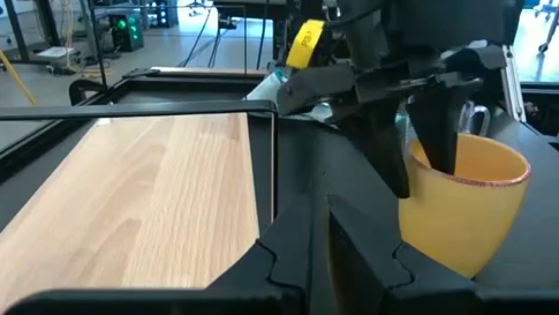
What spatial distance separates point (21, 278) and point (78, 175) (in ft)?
0.459

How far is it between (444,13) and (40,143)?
540 mm

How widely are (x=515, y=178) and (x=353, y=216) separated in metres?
0.232

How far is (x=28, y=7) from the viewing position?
378.0 centimetres

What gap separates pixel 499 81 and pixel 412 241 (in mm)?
541

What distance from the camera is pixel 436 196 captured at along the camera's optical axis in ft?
0.846

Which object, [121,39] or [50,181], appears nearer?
[50,181]

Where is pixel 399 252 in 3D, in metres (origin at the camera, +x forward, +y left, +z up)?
(0.070, -0.022, -0.018)

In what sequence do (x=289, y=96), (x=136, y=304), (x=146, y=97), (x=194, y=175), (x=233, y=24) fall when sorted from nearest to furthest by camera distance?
(x=136, y=304), (x=289, y=96), (x=194, y=175), (x=146, y=97), (x=233, y=24)

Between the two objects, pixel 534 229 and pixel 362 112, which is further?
pixel 534 229

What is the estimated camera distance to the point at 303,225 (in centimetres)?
8.2

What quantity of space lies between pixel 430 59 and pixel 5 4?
4.329 m

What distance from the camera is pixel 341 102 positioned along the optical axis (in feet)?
0.861

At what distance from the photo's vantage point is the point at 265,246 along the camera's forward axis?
0.238 ft

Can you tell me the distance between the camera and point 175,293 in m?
0.035

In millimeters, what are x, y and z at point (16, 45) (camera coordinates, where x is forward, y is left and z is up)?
(3662, 2599, 1107)

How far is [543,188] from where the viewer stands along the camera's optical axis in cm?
42.7

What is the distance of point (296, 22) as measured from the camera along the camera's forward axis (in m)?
0.680

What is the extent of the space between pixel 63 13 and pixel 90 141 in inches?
157.46

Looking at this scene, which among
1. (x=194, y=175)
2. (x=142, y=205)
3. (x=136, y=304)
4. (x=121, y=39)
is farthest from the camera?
(x=121, y=39)

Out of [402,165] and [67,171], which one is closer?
[402,165]

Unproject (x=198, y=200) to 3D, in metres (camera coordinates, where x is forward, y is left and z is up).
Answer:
(0.338, 0.072, -0.038)

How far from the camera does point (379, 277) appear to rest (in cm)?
6.2
